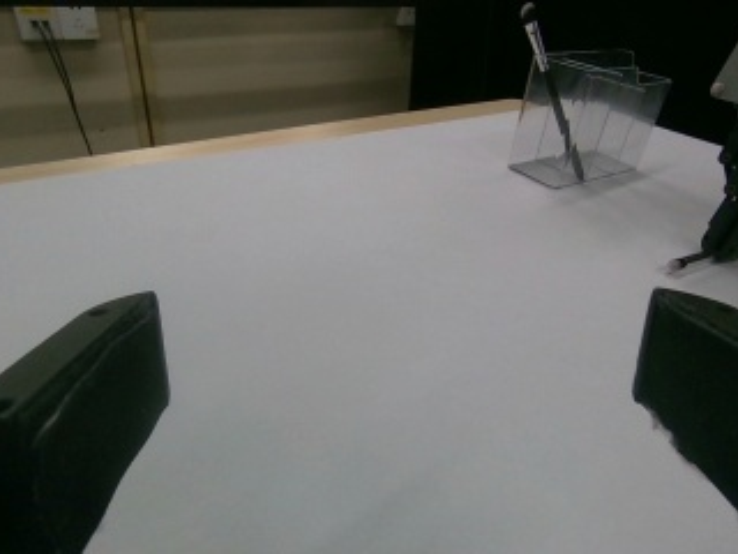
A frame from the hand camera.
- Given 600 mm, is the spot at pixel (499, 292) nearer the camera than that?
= Yes.
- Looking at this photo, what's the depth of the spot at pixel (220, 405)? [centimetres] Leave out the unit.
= 21.4
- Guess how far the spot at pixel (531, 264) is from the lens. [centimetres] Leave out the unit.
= 33.5
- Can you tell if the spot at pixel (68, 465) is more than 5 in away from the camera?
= No.
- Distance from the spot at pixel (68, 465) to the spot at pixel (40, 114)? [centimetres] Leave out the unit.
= 147.7
